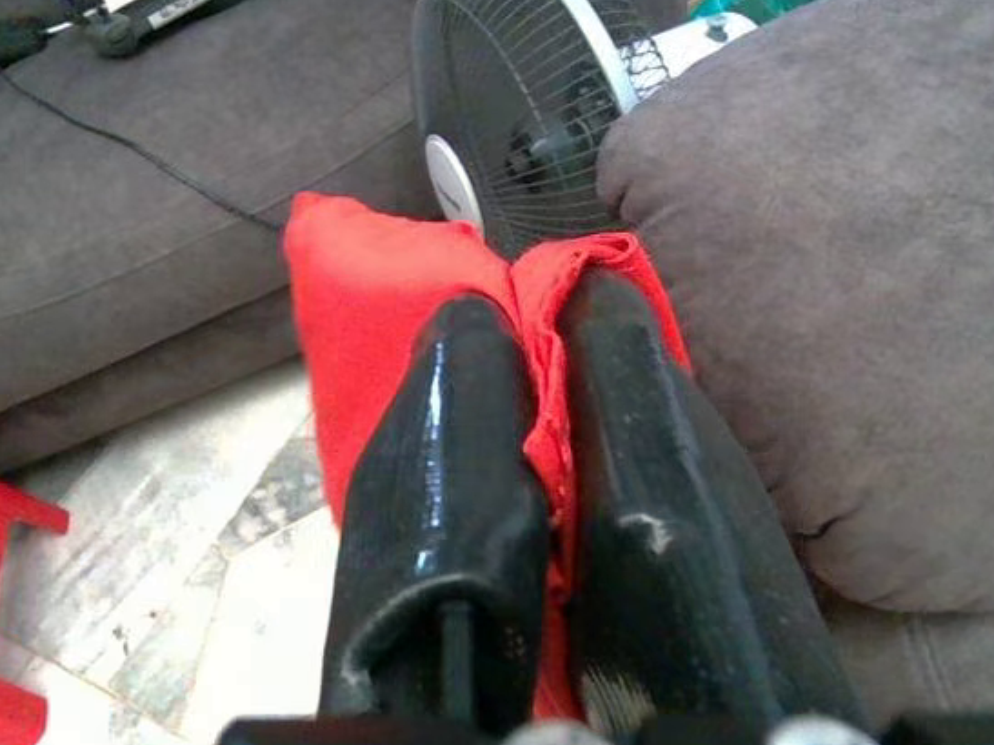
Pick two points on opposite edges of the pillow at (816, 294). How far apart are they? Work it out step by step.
Real size: about 25.6 cm
Endpoints: (816, 4), (816, 575)
Apparent size = 575 - 4 = 571 px
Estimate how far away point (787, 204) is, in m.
0.286
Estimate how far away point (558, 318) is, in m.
0.075
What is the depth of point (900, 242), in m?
0.268
